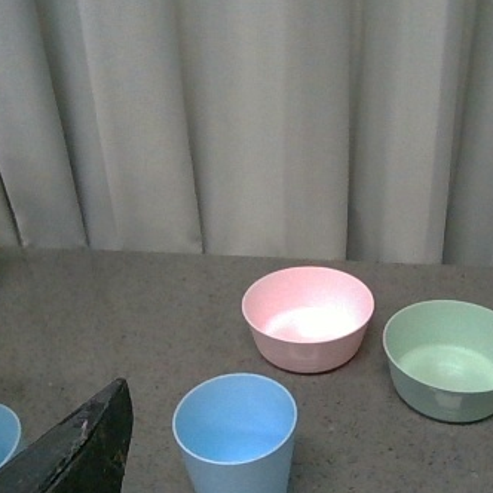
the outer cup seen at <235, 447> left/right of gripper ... Left
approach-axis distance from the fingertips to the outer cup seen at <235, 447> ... 219 mm
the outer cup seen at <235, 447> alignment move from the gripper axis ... Left by 64 mm, then down by 252 mm
